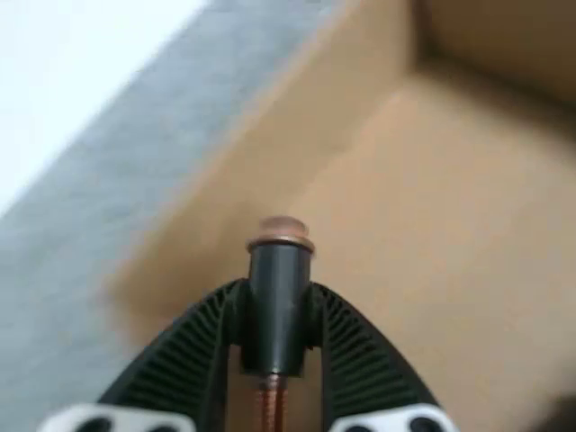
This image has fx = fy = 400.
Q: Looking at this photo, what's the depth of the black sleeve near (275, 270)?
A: roughly 117 millimeters
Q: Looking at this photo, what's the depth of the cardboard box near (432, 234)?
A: roughly 147 millimeters
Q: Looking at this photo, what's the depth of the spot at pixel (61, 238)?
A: roughly 254 millimeters
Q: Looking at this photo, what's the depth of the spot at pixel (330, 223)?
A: roughly 168 millimeters
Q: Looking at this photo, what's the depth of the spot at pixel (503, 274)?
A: roughly 132 millimeters
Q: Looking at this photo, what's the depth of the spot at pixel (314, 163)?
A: roughly 179 millimeters
